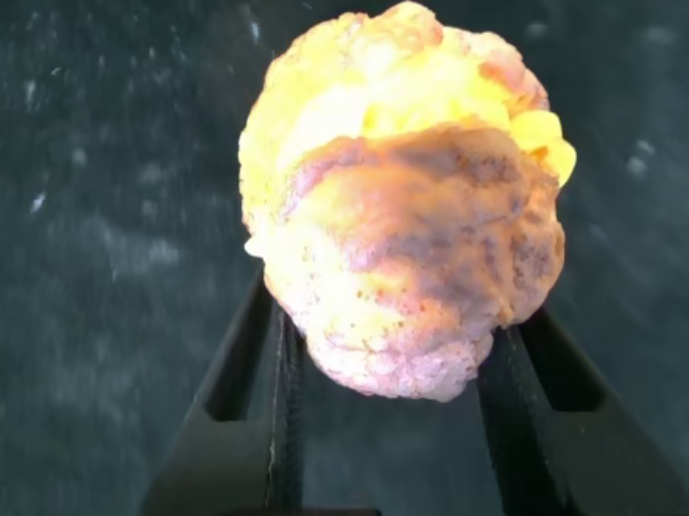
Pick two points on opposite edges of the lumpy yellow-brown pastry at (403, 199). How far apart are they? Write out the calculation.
Physical size ~ 6.2 cm
Endpoints: (266, 285), (548, 109)
Apparent size = sqrt((548 - 266)**2 + (285 - 109)**2) = 332 px
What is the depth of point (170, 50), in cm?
12.5
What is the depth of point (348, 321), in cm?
7.5
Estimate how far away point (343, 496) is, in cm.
19.1
